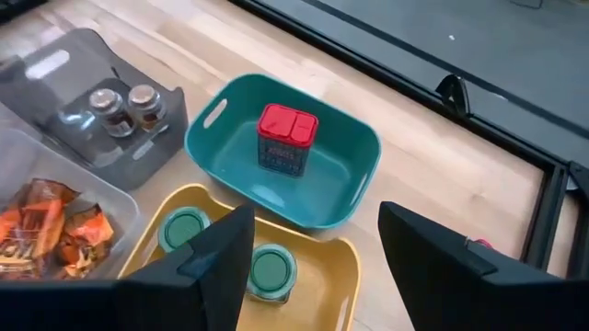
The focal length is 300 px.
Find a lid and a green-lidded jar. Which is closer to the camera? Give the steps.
Lid: pixel (287, 125), depth ≈ 34.1 cm
Green-lidded jar: pixel (187, 221), depth ≈ 26.1 cm
Depths: 26.1 < 34.1
Closer to the camera: green-lidded jar
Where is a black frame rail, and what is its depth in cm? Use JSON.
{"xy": [444, 100], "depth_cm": 46.8}
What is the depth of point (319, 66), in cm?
49.6
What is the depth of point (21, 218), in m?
0.323
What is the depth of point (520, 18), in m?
1.951
